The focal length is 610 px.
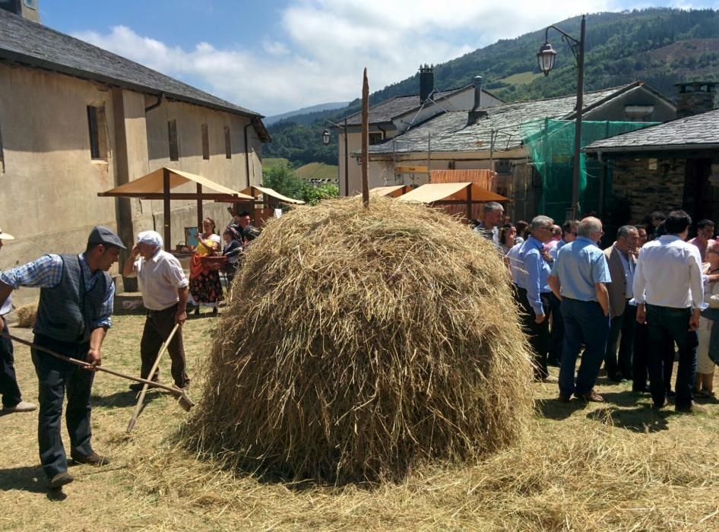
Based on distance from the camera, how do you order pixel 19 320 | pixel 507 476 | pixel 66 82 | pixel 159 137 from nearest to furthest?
1. pixel 507 476
2. pixel 19 320
3. pixel 66 82
4. pixel 159 137

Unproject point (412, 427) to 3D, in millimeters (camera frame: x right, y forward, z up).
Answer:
(367, 4207, -1121)

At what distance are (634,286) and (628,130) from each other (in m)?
15.3

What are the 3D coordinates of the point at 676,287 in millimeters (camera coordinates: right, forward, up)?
(2850, 5441, -195)

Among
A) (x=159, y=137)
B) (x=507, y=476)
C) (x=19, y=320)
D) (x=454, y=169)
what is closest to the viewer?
(x=507, y=476)

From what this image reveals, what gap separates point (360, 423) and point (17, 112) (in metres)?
10.4

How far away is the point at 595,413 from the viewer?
5691 mm

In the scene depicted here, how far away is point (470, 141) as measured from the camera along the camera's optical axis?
2225 cm

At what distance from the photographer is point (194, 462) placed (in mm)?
4438

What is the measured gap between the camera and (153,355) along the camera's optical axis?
6492 mm

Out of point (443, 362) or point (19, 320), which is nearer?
point (443, 362)

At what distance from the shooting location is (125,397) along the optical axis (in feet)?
21.0

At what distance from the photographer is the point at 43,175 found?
1209 centimetres

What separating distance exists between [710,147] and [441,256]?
10.0 metres

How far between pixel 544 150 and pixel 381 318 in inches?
588

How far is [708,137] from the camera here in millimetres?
12453

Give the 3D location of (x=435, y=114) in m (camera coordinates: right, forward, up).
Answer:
(4.21, 33.75, 8.45)

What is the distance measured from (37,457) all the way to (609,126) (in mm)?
18275

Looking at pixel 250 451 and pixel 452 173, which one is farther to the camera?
pixel 452 173

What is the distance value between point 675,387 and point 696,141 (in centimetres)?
829

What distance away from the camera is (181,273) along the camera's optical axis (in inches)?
244

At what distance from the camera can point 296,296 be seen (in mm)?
4320
